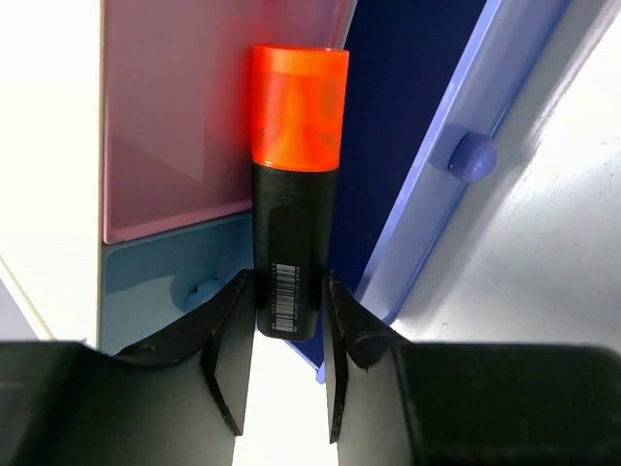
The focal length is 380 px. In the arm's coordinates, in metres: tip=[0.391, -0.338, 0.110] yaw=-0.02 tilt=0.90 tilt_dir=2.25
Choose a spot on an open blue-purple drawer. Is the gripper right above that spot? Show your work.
Open blue-purple drawer: pixel (505, 97)
Going straight down, the gripper lands at: (289, 279)
Error right in the image ≈ 0.054 m
Error up in the image ≈ 0.070 m
Image right, in the arm's axes = (cos(yaw), sin(yaw)) = (cos(-0.02), sin(-0.02)) = (1.000, -0.020)
Image up, in the arm's axes = (-sin(yaw), cos(yaw)) = (0.020, 1.000)
Move = error right × image right + error up × image up = 0.054 × (1.000, -0.020) + 0.070 × (0.020, 1.000) = (0.055, 0.069) m
New position = tip + move = (0.391, -0.338) + (0.055, 0.069) = (0.446, -0.269) m
Distance to move = √(0.055² + 0.069²) = 0.088 m
Lined up (within 0.02 m)? 0.088 ≥ 0.02, so no
